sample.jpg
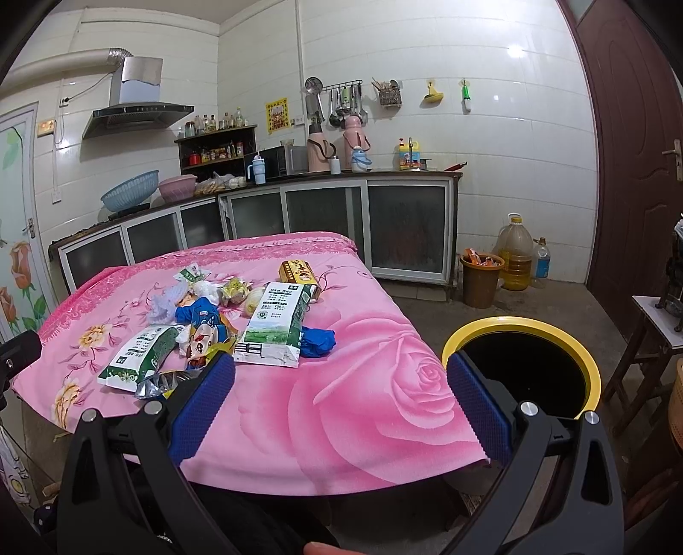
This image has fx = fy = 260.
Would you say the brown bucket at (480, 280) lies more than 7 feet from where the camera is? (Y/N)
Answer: N.
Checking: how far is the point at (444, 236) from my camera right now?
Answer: 4.4 feet.
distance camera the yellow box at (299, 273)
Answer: 1.5 feet.
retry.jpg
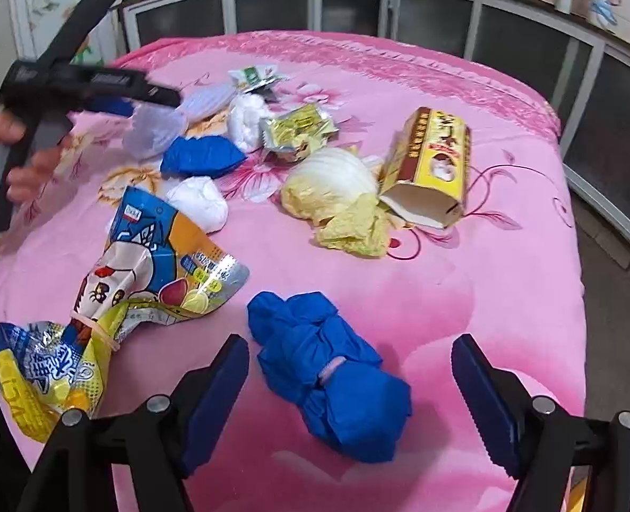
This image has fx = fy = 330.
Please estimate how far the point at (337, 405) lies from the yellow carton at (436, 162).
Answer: 0.6 feet.
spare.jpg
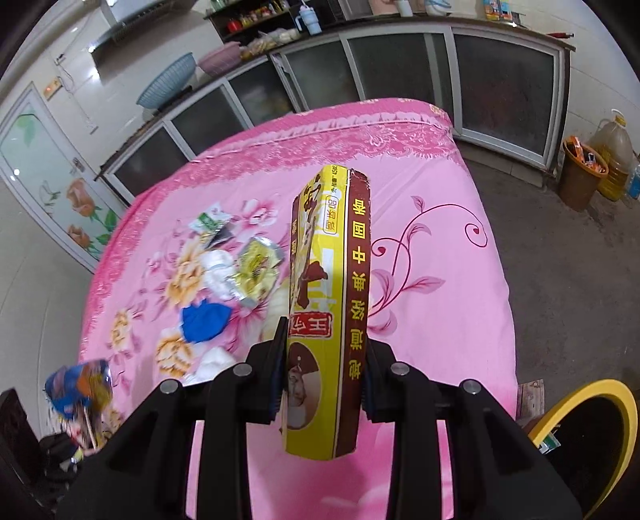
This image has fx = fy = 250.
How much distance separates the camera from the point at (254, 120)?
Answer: 5.0 feet.
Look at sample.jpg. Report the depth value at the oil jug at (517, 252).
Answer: 4.8 feet.
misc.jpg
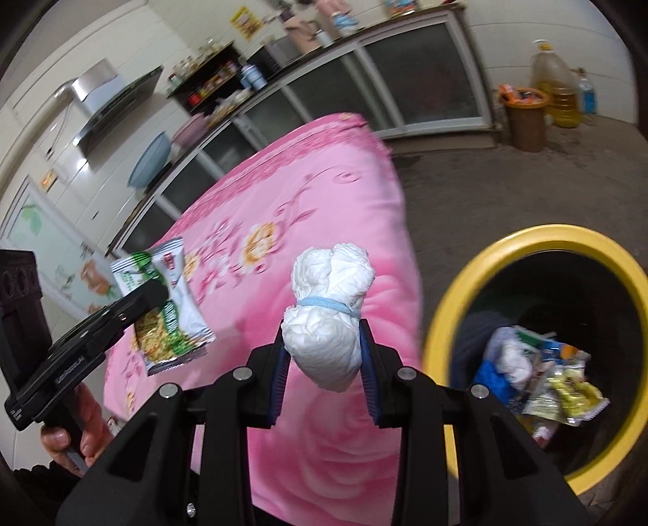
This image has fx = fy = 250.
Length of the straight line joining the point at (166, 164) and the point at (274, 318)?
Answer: 6.7 feet.
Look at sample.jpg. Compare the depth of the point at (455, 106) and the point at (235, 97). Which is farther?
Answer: The point at (235, 97).
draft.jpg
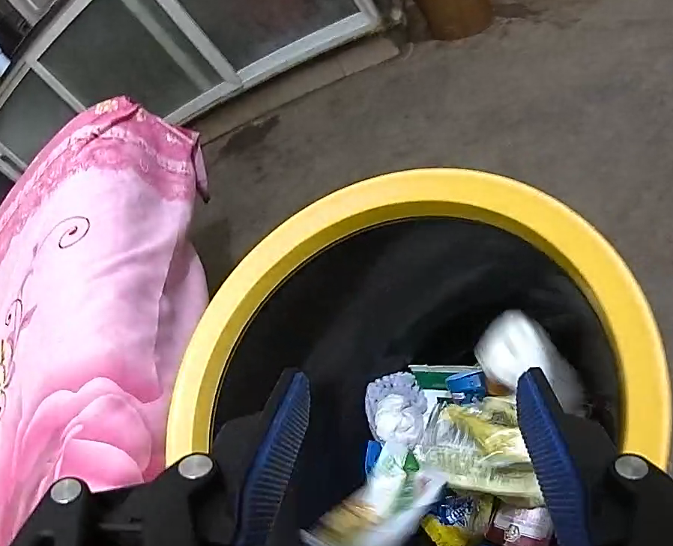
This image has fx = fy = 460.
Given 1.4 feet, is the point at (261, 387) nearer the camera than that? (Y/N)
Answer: Y.
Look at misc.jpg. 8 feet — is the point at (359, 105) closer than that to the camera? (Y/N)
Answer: Y.
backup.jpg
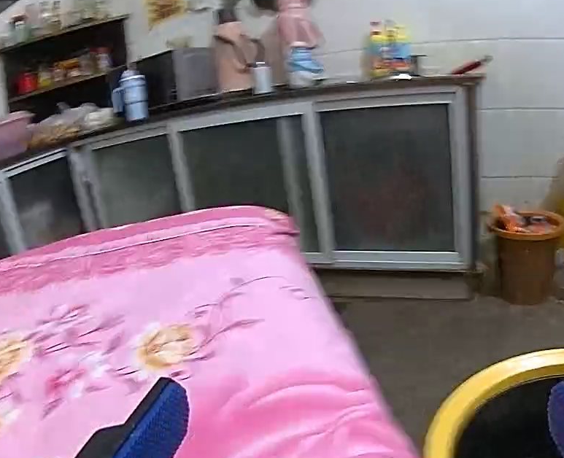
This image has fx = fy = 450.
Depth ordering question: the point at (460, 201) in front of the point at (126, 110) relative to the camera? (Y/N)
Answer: Y.
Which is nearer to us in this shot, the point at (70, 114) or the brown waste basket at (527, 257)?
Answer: The brown waste basket at (527, 257).
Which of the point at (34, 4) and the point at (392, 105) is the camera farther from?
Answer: The point at (34, 4).
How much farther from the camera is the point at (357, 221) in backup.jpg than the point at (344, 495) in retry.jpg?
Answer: 4.6 feet.
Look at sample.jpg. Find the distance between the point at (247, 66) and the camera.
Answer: 6.3 feet.
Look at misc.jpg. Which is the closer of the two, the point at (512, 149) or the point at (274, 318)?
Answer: The point at (274, 318).
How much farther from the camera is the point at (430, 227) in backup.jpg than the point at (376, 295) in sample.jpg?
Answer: 3.1 feet.
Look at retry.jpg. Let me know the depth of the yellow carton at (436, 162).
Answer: 0.7 feet.
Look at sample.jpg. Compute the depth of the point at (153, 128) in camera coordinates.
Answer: 5.5 feet.
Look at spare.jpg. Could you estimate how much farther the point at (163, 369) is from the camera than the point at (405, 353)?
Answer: 0.2 feet.
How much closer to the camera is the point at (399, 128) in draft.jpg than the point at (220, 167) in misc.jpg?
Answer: 2.3 feet.
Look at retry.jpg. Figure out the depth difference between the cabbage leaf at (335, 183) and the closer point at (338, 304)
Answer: 0.1 feet.
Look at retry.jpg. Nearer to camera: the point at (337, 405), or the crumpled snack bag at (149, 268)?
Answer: The point at (337, 405).
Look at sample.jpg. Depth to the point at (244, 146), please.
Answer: 7.5 feet.
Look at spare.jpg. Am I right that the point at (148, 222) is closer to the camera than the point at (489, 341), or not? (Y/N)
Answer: N.
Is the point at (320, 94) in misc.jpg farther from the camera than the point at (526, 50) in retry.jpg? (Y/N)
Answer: Y.
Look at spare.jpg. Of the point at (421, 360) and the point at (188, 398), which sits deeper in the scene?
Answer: The point at (421, 360).
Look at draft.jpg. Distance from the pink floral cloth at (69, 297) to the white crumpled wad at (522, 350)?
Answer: 1.2 feet.
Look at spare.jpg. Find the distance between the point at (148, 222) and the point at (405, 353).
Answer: 2.1 feet.
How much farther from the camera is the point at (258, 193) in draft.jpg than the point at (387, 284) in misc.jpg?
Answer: 3.2 feet.
